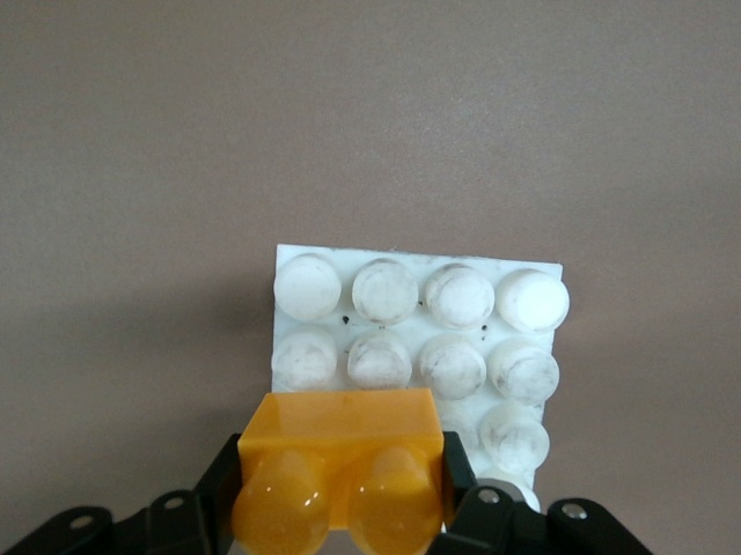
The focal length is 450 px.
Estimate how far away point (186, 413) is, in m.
0.207
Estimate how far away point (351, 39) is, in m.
0.186
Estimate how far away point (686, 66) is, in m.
0.192
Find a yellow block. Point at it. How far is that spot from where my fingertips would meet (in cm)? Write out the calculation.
Where the fingertips would meet: at (345, 451), depth ~ 16.4 cm
Yellow block: at (332, 459), depth ~ 13.4 cm
Forward = object depth - fingertip depth = 13.4 - 16.4 = -3.0 cm
Right of the fingertips ~ -0.2 cm
Down from the fingertips ~ -0.9 cm
Straight-line distance = sqrt(forward**2 + right**2 + down**2) = sqrt((-3.0)**2 + (-0.2)**2 + (-0.9)**2) = 3.1 cm
